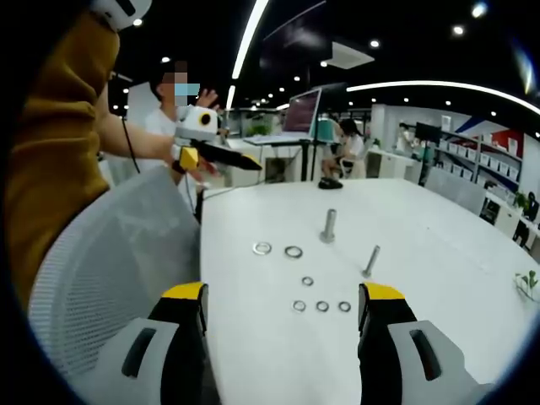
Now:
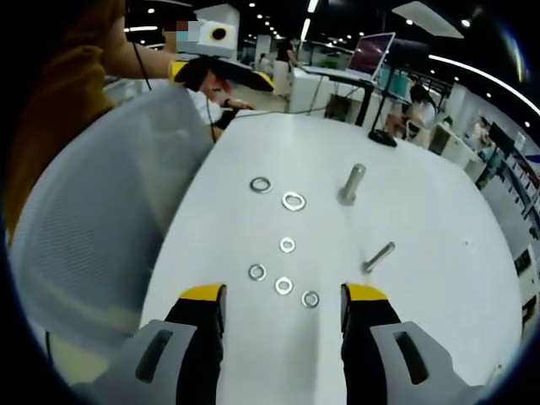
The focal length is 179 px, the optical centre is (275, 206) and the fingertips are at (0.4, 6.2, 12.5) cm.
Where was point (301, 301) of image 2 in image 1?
[338, 310]
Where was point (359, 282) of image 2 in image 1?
[370, 282]
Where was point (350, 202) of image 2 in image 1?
[331, 239]
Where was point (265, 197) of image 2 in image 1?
[269, 256]
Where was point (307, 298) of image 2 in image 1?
[342, 305]
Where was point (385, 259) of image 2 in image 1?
[377, 259]
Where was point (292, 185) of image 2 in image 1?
[285, 241]
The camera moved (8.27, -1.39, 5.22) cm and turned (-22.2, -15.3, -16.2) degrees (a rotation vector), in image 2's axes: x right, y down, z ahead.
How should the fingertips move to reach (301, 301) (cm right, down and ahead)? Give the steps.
Match in image 1: (338, 310)
Lens distortion: large, but it mostly cancels out here
Without the rotation = (338, 310) rotated by (22.2, 15.3, 16.2) degrees = (361, 256)
Parallax in x = 361 − 301 = 60 px
Pixels from centre = 361 − 275 = 86 px
Depth = (focal length × move right − pixels from centre × move ahead) / parallax = (179 × 8.27 − 86 × 5.22) / 60 = (1480.33 − 448.92) / 60 = 1031.41 / 60 = 17.2 cm
Right of the camera ≈ 2.8 cm
Down from the camera ≈ 10.2 cm
From the fingertips = (right, down, depth) − fingertips = (2.8, 10.2, 17.2) − (0.4, 6.2, 12.5) = (2.4, 4.0, 4.7) cm
Between the fingers? no
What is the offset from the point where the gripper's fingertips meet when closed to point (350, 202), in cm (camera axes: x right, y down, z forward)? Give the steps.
Match in image 1: (331, 239)
Lens distortion: small
Without the rotation = (331, 239) rotated by (22.2, 15.3, 16.2) degrees = (385, 193)
Parallax in x = 385 − 350 = 35 px
Pixels from centre = 385 − 275 = 110 px
Depth = (focal length × move right − pixels from centre × move ahead) / parallax = (179 × 8.27 − 110 × 5.22) / 35 = (1480.33 − 574.2) / 35 = 906.13 / 35 = 25.9 cm
Right of the camera ≈ 11.5 cm
Down from the camera ≈ -0.7 cm
From the fingertips = (right, down, depth) − fingertips = (11.5, -0.7, 25.9) − (0.4, 6.2, 12.5) = (11.1, -6.9, 13.4) cm
Between the fingers? no
